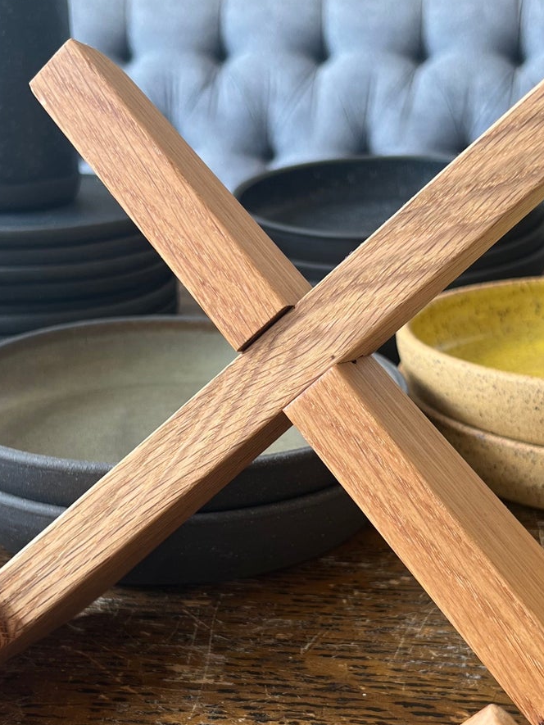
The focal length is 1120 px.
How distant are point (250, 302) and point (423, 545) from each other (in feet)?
0.36

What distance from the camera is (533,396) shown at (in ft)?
1.82

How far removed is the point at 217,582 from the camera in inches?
21.0

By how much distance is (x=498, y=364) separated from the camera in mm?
679

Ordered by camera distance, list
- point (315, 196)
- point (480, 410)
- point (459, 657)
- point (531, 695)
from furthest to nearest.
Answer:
1. point (315, 196)
2. point (480, 410)
3. point (459, 657)
4. point (531, 695)

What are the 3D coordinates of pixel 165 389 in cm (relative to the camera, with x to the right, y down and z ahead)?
(-6, 2, 66)

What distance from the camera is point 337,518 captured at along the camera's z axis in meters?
0.53

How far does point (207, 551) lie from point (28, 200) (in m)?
0.35

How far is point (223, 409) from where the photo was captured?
409mm

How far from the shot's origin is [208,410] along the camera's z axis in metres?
0.41

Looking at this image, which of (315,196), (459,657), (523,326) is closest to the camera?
(459,657)

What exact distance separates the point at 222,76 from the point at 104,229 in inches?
60.4

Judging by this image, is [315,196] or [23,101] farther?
[315,196]

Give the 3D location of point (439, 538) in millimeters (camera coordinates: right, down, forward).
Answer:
(56, 59, 368)

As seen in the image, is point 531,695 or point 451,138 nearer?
point 531,695

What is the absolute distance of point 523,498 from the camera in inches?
23.5

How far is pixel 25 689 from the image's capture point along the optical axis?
452mm

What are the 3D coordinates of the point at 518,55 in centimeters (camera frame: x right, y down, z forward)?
(46, -57, 214)

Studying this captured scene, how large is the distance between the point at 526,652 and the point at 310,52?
76.8 inches

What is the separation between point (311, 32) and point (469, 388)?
172cm

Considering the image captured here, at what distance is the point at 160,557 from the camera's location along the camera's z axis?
1.68ft

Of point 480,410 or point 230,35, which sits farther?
point 230,35

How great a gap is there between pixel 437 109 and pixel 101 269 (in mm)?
1493
